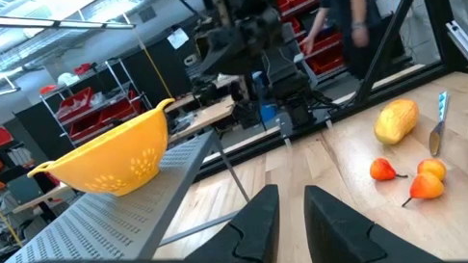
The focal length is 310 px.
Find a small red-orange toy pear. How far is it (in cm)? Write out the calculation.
Position in the image: (428, 187)
Opposite edges: (417, 175), (423, 198)
Size in the image = √((423 - 417)² + (198 - 175)²) = 24 px
Actual size ≈ 2.6 cm
Depth = focal length × actual size / size in the image = 310 × 2.6 / 24 = 33.6 cm
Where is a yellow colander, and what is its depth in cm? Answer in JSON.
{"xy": [111, 165], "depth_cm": 34.0}
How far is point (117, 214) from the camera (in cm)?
33.0
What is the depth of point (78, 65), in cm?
455.8
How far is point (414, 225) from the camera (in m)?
0.342
